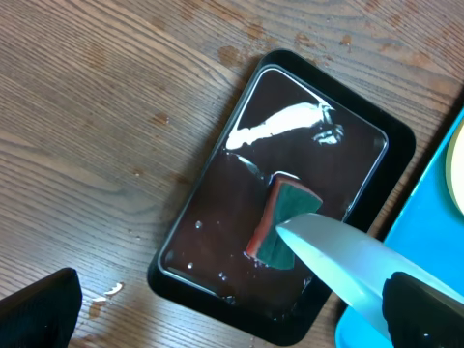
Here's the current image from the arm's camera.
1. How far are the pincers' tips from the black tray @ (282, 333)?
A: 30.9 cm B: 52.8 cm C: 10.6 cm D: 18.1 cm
A
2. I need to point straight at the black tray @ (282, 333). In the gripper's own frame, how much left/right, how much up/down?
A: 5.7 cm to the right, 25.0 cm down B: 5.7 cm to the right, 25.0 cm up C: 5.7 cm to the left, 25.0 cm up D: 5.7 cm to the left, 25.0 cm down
A
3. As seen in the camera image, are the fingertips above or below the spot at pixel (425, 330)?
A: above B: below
A
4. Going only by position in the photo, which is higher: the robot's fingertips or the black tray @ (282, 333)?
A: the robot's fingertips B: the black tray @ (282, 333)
A
